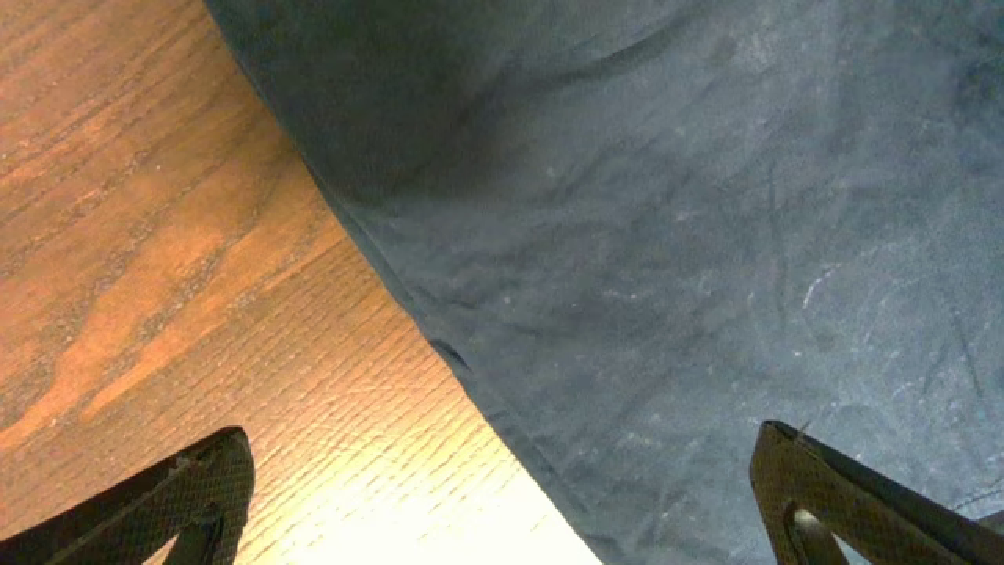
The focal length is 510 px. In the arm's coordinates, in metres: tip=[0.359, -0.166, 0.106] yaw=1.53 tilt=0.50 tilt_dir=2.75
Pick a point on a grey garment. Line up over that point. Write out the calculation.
Grey garment: at (664, 193)
Spot straight below the gripper: (445, 378)
Gap right in the picture ≈ 0.087 m
Gap up in the picture ≈ 0.076 m
Picture right, in the arm's axes = (cos(yaw), sin(yaw)) = (cos(1.53), sin(1.53)) = (0.041, 0.999)
Picture up, in the arm's axes = (-sin(yaw), cos(yaw)) = (-0.999, 0.041)
Move = gap right × picture right + gap up × picture up = 0.087 × (0.041, 0.999) + 0.076 × (-0.999, 0.041) = (-0.072, 0.090) m
New position = tip + move = (0.359, -0.166) + (-0.072, 0.090) = (0.287, -0.076) m
Distance to move = √((-0.072)² + 0.090²) = 0.115 m
Lined up before the move (within 0.02 m)? 0.115 ≥ 0.02, so no
